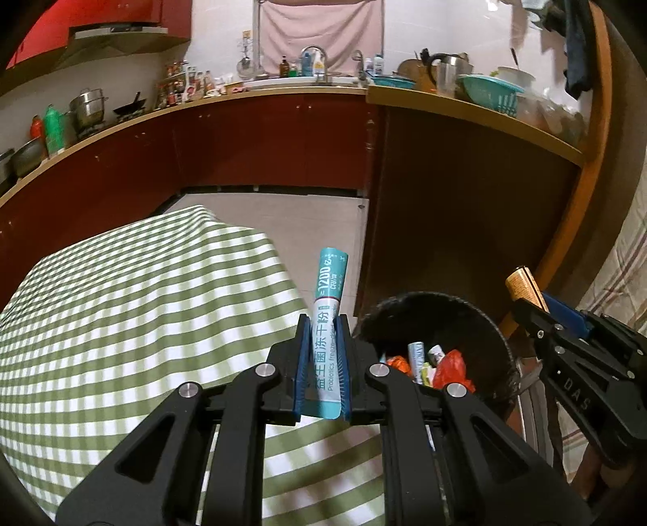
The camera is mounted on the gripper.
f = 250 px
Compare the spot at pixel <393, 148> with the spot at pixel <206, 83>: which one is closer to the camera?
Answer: The spot at pixel <393, 148>.
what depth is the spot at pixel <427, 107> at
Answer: 37.4 centimeters.
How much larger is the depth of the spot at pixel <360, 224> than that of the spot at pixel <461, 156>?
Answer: 105.0 centimeters.
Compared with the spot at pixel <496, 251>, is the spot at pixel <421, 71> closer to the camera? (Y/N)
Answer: N.
